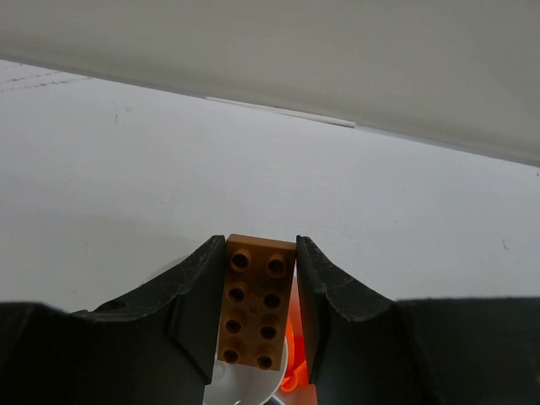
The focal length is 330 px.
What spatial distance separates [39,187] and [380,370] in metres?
0.378

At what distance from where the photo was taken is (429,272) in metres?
0.399

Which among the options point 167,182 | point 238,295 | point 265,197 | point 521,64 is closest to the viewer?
point 238,295

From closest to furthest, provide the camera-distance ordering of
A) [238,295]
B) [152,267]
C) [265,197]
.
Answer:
[238,295] → [152,267] → [265,197]

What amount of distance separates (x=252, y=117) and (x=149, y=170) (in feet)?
0.549

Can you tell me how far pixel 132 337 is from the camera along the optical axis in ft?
0.170

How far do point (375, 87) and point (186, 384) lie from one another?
19.48 inches

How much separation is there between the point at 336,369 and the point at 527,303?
0.120ft

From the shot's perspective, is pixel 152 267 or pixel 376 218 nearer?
pixel 152 267

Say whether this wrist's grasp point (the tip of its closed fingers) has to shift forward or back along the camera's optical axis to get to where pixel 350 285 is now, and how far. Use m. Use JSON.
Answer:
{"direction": "back", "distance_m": 0.061}

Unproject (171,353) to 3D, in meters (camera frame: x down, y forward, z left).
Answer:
(0.032, 0.071, 0.022)

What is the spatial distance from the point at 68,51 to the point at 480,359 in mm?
540

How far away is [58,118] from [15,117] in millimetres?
41

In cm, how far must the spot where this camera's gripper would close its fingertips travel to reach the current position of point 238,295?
2.5

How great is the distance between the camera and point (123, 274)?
0.992 feet

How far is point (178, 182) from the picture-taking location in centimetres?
37.3

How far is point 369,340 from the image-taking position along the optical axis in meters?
0.046

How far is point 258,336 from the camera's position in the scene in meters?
0.143

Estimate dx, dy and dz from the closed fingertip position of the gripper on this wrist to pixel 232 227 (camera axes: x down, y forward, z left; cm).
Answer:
(0.6, 21.1, 3.8)

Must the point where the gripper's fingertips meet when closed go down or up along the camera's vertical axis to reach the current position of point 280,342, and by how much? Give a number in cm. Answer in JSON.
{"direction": "down", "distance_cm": 4.3}

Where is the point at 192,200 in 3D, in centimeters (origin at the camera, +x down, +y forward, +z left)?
(-0.8, 36.5, 8.8)

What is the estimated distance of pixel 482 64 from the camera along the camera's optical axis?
0.459 metres

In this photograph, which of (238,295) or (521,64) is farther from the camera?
(521,64)

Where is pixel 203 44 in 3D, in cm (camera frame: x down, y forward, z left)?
(-21.2, 42.6, 8.9)

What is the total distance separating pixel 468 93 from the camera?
49.9cm

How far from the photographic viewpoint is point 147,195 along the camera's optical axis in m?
0.354
